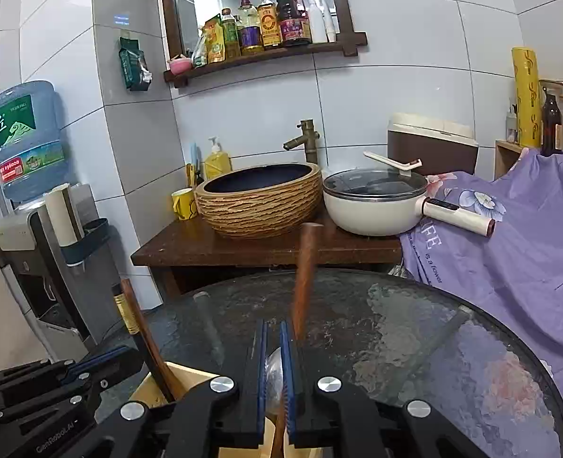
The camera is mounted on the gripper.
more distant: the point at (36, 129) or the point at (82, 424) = The point at (36, 129).
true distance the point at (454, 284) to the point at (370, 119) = 667 mm.
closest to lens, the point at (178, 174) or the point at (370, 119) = The point at (370, 119).
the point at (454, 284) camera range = 574 mm.
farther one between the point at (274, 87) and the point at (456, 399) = The point at (274, 87).
